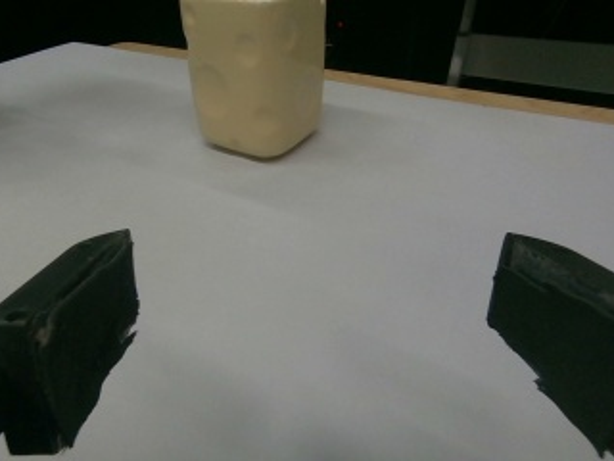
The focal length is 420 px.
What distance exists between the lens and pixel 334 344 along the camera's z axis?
0.187 meters

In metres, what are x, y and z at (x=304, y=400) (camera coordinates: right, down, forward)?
(-0.001, 0.067, 0.166)

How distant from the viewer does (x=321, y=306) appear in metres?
0.204

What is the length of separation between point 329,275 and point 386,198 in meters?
0.084

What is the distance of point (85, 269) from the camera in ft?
0.225

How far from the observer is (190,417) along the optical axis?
0.158 metres

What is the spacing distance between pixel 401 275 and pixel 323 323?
53 mm

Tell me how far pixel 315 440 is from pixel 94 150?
291 mm

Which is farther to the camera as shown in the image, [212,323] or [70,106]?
[70,106]

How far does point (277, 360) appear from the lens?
18.0 centimetres

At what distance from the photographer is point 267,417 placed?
159mm

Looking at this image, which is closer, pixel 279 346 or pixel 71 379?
pixel 71 379

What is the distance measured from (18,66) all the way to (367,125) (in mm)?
481

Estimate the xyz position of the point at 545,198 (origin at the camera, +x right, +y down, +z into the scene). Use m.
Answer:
(0.152, -0.020, 0.280)

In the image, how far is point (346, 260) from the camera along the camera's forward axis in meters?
0.231

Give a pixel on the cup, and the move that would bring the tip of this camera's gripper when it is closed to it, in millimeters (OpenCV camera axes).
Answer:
(256, 72), offset (-32, -110, 158)

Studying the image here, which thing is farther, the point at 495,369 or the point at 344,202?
the point at 344,202

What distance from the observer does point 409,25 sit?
1591 mm
